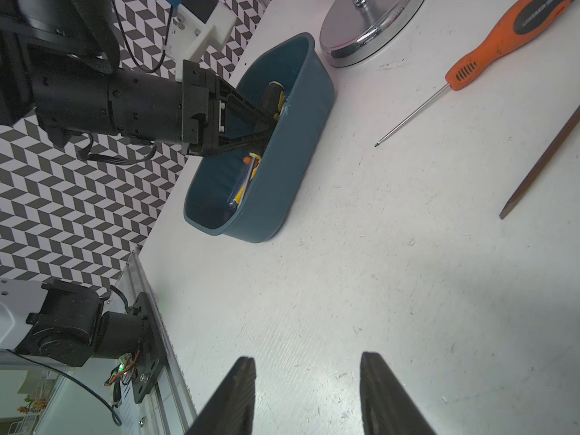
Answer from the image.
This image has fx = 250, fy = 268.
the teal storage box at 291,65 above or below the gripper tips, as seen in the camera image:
above
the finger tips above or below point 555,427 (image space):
above
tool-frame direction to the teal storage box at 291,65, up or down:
up
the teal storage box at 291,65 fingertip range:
0.34 metres
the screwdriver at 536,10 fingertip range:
0.25 metres
